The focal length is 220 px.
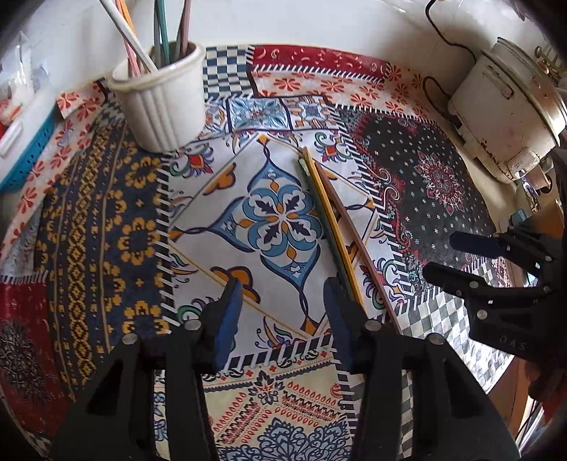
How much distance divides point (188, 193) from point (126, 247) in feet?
0.242

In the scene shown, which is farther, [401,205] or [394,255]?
[401,205]

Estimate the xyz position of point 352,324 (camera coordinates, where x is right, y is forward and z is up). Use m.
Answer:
(0.026, 0.076, -0.036)

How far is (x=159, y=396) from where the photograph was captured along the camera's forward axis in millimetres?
115

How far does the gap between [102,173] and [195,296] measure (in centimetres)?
17.3

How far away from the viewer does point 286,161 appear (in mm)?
212

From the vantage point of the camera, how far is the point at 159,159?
19.2 cm

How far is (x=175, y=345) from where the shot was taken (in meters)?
0.062

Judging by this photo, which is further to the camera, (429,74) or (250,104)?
(429,74)

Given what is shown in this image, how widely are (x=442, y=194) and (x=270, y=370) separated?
0.291m

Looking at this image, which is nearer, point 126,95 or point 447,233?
point 126,95

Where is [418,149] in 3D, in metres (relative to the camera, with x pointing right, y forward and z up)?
(0.202, 0.268, 0.120)

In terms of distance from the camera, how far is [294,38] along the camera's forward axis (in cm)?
24.3

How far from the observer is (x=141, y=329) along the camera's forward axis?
0.133 m

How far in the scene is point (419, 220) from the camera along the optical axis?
216 millimetres

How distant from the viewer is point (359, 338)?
7.0 cm

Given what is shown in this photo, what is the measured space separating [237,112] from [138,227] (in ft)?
0.553
